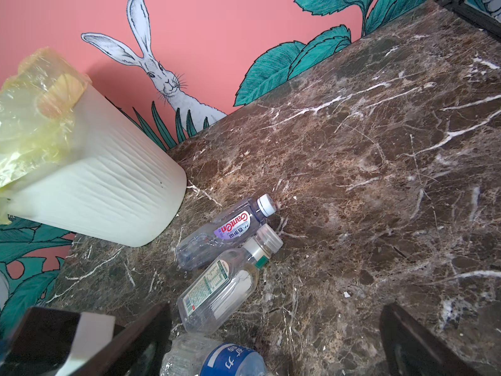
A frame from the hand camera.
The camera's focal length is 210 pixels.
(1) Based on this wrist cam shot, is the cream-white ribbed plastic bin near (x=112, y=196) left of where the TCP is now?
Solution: Yes.
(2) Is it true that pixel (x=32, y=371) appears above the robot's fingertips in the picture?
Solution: No.
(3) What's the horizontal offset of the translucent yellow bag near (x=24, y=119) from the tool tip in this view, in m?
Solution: 0.316 to the left
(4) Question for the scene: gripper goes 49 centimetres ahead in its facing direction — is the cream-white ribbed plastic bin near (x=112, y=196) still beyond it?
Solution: No.
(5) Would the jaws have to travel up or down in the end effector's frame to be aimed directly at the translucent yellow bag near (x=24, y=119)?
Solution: up
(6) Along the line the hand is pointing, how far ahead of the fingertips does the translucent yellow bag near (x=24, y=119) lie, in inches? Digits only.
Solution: 8.8
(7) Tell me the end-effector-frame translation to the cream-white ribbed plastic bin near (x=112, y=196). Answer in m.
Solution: 0.285 to the left, 0.085 down, 0.277 forward
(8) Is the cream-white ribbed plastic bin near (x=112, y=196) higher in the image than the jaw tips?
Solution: Yes.
